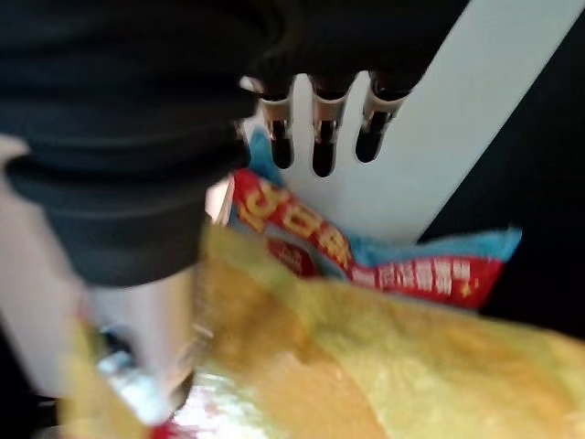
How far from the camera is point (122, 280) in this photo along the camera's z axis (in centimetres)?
6.5

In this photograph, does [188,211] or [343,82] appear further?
[343,82]

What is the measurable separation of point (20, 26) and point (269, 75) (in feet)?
0.18

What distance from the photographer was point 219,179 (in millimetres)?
61

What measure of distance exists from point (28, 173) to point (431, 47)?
0.306 ft

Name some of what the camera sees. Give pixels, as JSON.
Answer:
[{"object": "yellow chip bag", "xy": [365, 367]}]

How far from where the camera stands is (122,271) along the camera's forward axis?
0.06 meters

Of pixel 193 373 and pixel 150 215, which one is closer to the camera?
pixel 150 215

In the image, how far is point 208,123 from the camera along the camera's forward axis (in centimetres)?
5.2

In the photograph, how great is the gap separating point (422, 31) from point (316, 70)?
26 mm

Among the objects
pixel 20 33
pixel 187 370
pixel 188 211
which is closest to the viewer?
pixel 20 33

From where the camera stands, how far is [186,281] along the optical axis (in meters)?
0.07

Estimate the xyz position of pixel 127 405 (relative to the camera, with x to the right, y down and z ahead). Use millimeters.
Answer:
(-55, 62, 104)

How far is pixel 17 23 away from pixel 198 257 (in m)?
0.05

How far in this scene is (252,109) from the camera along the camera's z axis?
0.194ft

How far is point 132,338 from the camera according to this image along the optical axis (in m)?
0.08

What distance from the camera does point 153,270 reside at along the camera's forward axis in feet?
0.22

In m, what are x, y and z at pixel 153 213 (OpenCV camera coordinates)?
(-0.024, -0.004, 0.056)
